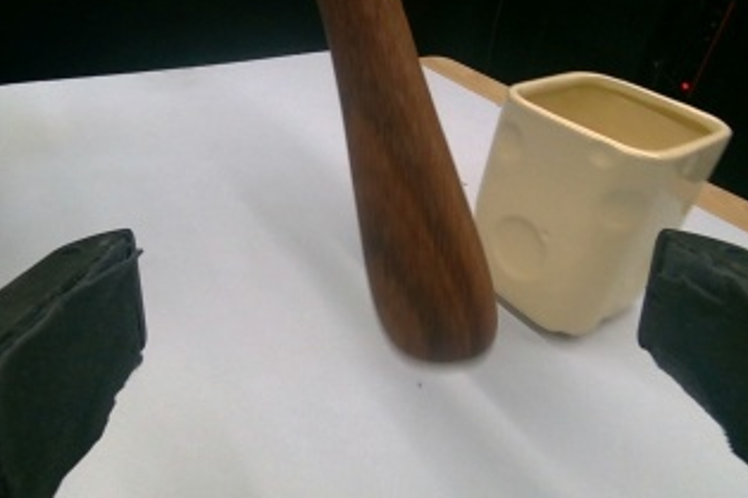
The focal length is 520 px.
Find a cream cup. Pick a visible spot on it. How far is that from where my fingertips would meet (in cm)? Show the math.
Where the fingertips would meet: pixel (387, 242), depth ≈ 11.2 cm
Cream cup: pixel (594, 201), depth ≈ 21.7 cm
Ahead = object depth - fingertip depth = 21.7 - 11.2 = 10.5 cm
Right of the fingertips ≈ 9.5 cm
Down from the fingertips ≈ -1.1 cm
Straight-line distance = sqrt(ahead^2 + right^2 + down^2) = sqrt(10.5^2 + 9.5^2 + (-1.1)^2) = 14.2 cm
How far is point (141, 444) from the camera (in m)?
0.200
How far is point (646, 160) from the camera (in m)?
0.201
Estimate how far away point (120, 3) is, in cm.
57.2
